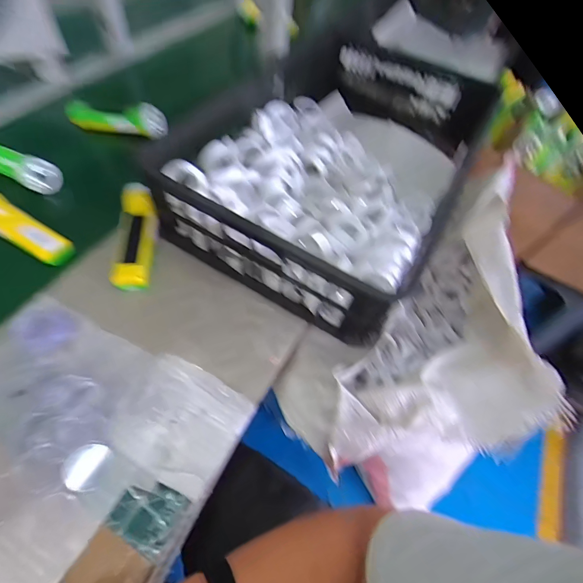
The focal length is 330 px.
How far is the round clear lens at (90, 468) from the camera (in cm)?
35.0
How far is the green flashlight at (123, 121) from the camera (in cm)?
65.2
